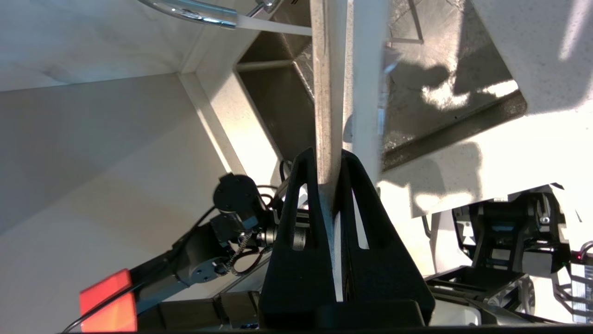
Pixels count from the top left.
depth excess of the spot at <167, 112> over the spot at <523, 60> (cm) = 49.6
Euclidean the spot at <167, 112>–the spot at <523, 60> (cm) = 83.6
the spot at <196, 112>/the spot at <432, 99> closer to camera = spot at <432, 99>
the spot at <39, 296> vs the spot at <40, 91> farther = spot at <40, 91>
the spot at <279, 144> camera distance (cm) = 89.9
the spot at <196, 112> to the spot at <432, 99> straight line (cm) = 67.8
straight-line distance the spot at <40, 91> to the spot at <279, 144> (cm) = 58.0
